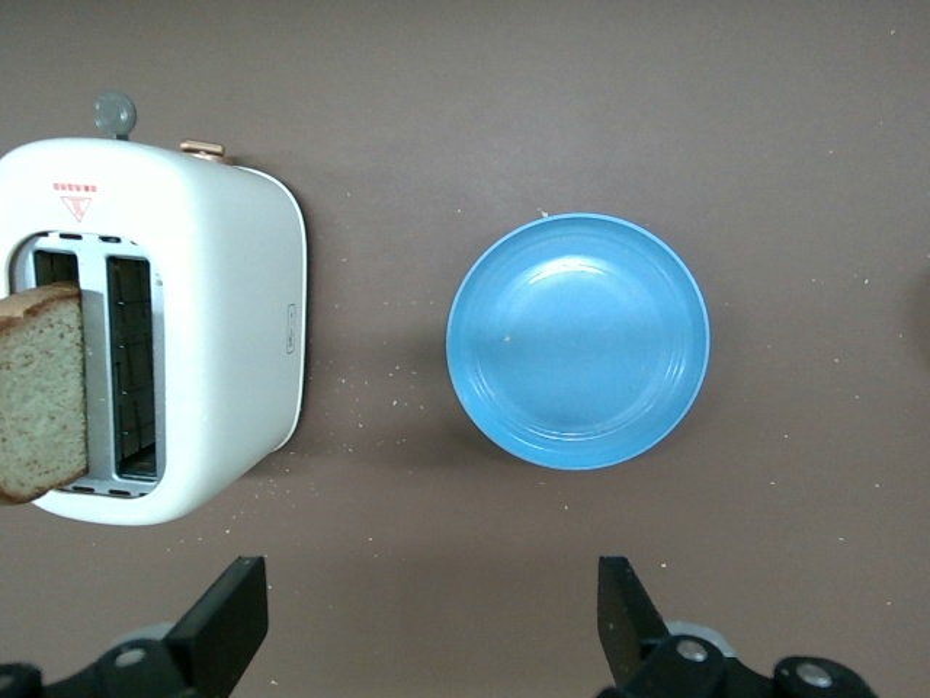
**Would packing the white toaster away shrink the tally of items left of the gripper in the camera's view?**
yes

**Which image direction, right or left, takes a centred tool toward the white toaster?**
left

